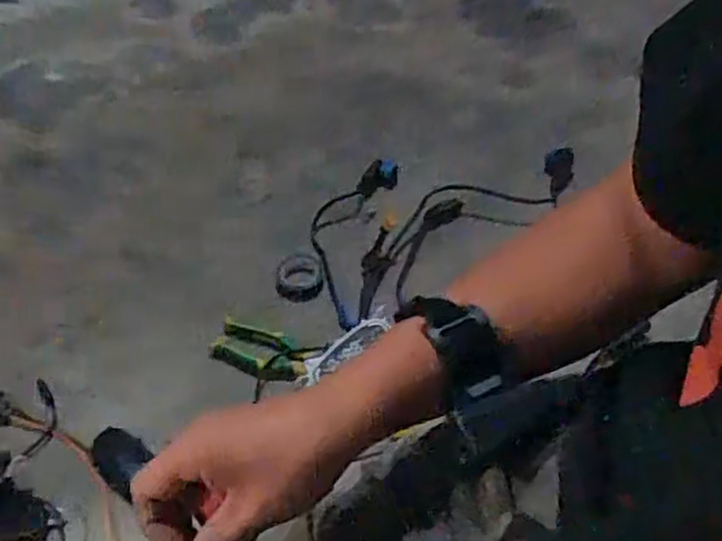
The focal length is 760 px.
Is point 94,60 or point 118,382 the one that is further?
point 94,60

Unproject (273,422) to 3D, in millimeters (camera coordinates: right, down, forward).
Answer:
(-48, 84, 413)

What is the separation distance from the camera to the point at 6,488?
81.3 centimetres

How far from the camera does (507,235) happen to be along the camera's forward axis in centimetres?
111.4

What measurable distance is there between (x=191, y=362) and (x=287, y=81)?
0.588 meters

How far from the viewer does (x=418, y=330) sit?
0.434m

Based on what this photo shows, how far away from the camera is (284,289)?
3.369 ft

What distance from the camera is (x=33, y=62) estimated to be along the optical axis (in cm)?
129.4

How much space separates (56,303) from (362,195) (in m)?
0.451

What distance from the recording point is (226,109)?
1.290 metres

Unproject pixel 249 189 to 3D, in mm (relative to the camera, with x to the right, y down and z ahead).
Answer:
(-173, -125, 1184)

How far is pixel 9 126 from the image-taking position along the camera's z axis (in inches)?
50.67

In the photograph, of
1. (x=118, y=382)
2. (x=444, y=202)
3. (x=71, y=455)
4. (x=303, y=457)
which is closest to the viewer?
(x=303, y=457)

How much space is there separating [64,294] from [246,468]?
68.4 cm

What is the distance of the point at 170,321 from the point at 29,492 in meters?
0.280

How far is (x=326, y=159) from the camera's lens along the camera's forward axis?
1294 mm

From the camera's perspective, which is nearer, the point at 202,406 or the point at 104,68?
the point at 202,406

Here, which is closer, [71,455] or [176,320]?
[71,455]

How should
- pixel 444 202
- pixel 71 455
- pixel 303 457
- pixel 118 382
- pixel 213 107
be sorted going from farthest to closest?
pixel 213 107
pixel 444 202
pixel 118 382
pixel 71 455
pixel 303 457

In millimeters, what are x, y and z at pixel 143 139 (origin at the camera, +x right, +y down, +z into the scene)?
(-369, -220, 1296)

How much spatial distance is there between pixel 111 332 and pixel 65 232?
0.226 m

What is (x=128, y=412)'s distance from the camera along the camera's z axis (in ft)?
3.056

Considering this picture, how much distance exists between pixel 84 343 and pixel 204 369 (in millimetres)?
159
